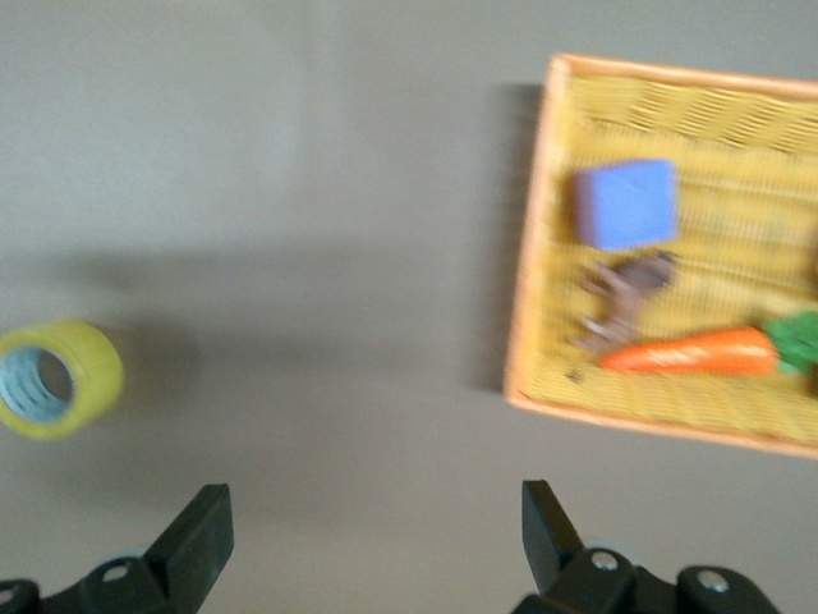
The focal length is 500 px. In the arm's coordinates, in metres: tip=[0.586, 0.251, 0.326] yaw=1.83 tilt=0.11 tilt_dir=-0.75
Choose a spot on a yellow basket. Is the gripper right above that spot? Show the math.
Yellow basket: pixel (736, 134)
Spot straight below the gripper: (428, 313)
Error right in the picture: about 0.265 m
Error up in the picture: about 0.157 m
Picture right, in the arm's axes = (cos(yaw), sin(yaw)) = (cos(1.83), sin(1.83)) = (-0.256, 0.967)
Picture up, in the arm's axes = (-sin(yaw), cos(yaw)) = (-0.967, -0.256)
Move = error right * picture right + error up * picture up = 0.265 * (-0.256, 0.967) + 0.157 * (-0.967, -0.256) = (-0.220, 0.216) m
Target = tip + move = (0.586, 0.251) + (-0.220, 0.216) = (0.366, 0.467) m
Distance to move = sqrt((-0.220)^2 + 0.216^2) = 0.308 m
Lined up (within 0.02 m)? 0.308 >= 0.02, so no
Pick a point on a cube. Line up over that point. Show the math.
Cube: pixel (626, 201)
Spot straight below the gripper: (428, 313)
Error right in the picture: about 0.160 m
Error up in the picture: about 0.101 m
Picture right, in the arm's axes = (cos(yaw), sin(yaw)) = (cos(1.83), sin(1.83)) = (-0.256, 0.967)
Picture up, in the arm's axes = (-sin(yaw), cos(yaw)) = (-0.967, -0.256)
Move = error right * picture right + error up * picture up = 0.160 * (-0.256, 0.967) + 0.101 * (-0.967, -0.256) = (-0.139, 0.129) m
Target = tip + move = (0.586, 0.251) + (-0.139, 0.129) = (0.447, 0.380) m
Distance to move = sqrt((-0.139)^2 + 0.129^2) = 0.190 m
Lined up to begin with (within 0.02 m)? 0.190 >= 0.02, so no
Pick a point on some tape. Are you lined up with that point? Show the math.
Tape: pixel (41, 412)
Spot straight below the gripper: (428, 313)
Error right in the picture: about -0.356 m
Error up in the picture: about -0.082 m
Picture right, in the arm's axes = (cos(yaw), sin(yaw)) = (cos(1.83), sin(1.83)) = (-0.256, 0.967)
Picture up, in the arm's axes = (-sin(yaw), cos(yaw)) = (-0.967, -0.256)
Move = error right * picture right + error up * picture up = -0.356 * (-0.256, 0.967) + (-0.082) * (-0.967, -0.256) = (0.170, -0.323) m
Target = tip + move = (0.586, 0.251) + (0.170, -0.323) = (0.756, -0.072) m
Distance to move = sqrt(0.170^2 + (-0.323)^2) = 0.365 m
Lined up (within 0.02 m)? 0.365 >= 0.02, so no
